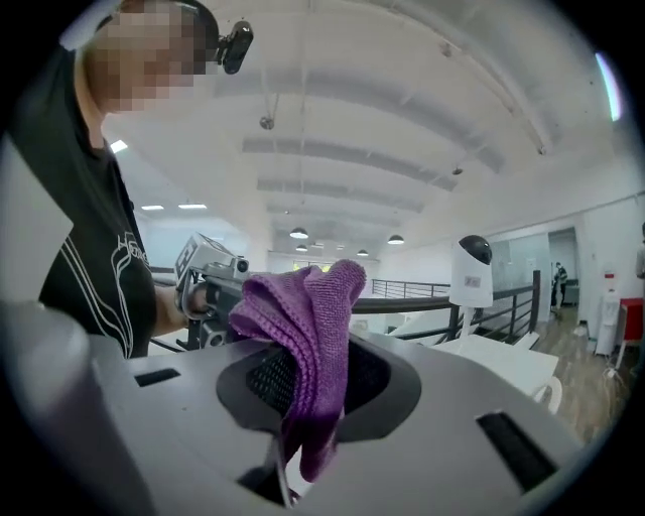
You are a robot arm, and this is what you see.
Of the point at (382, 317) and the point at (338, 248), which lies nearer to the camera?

the point at (382, 317)

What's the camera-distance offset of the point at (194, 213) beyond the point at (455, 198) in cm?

90 centimetres

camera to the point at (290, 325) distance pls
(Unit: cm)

8 centimetres

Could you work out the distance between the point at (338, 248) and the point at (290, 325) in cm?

810 centimetres

